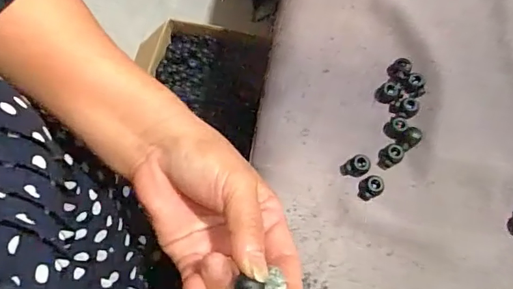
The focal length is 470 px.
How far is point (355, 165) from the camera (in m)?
0.356
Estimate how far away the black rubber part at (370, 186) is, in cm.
35.3
